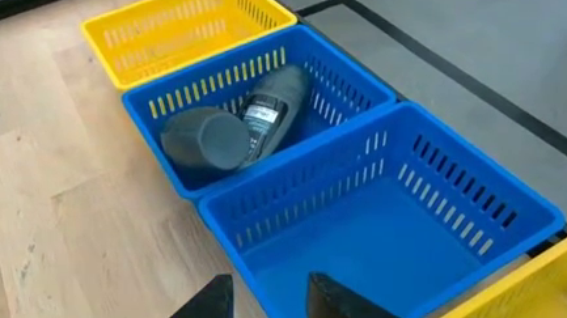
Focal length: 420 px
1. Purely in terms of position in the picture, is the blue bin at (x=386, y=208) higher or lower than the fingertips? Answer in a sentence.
In the picture, the blue bin at (x=386, y=208) appears higher than the fingertips.
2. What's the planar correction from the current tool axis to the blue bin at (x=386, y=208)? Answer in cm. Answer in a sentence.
In the tool frame, pointing the fingers straight at the blue bin at (x=386, y=208) calls for a shift of 9.7 cm to the right and 3.9 cm down.
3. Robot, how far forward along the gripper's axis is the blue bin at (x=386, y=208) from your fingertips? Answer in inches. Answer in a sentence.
Along the gripper's pointing direction, the blue bin at (x=386, y=208) lies ahead of the fingertips by 6.9 in.
